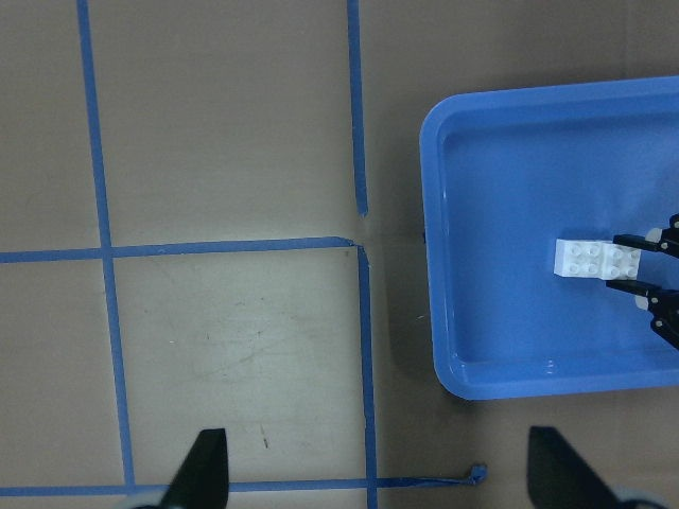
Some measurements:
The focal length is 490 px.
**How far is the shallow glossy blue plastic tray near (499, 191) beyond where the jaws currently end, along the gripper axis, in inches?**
Around 11.6 in forward.

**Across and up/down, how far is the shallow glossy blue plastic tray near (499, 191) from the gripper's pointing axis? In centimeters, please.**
Go 13.0 cm right and 8.6 cm up.

